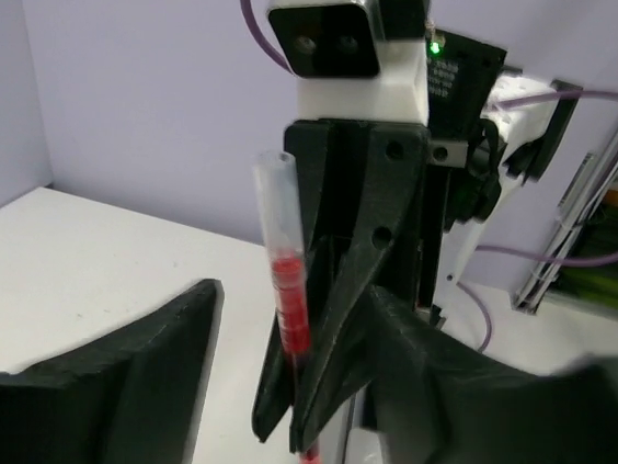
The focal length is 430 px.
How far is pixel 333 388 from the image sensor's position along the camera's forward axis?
0.508 feet

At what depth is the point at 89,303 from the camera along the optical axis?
635mm

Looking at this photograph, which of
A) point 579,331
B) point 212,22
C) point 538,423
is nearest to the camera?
point 538,423

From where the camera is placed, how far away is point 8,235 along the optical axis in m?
0.735

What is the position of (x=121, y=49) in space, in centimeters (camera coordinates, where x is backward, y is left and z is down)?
(-75.6, 32.9, -31.8)

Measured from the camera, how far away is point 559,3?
59.4 centimetres

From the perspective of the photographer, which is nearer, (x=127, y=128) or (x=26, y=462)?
(x=26, y=462)

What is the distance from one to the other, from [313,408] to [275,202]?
7.2cm

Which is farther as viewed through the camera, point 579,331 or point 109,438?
point 579,331

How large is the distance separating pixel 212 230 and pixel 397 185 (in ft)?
2.533

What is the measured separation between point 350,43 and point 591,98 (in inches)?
25.03

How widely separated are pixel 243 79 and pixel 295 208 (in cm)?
67.2

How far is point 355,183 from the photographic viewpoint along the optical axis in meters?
0.190

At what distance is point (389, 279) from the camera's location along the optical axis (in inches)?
7.33

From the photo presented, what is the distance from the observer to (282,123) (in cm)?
76.1

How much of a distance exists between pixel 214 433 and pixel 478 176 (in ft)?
1.344

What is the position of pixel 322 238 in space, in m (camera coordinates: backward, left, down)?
(-0.183, -0.006, 0.003)

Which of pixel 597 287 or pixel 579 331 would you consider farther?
pixel 597 287

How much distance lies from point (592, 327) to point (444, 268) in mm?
497

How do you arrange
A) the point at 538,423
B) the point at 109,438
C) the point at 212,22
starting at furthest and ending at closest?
the point at 212,22
the point at 109,438
the point at 538,423

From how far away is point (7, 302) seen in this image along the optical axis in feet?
2.000

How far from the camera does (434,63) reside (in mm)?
230

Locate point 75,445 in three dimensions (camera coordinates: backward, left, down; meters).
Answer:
(-0.060, 0.033, 0.031)
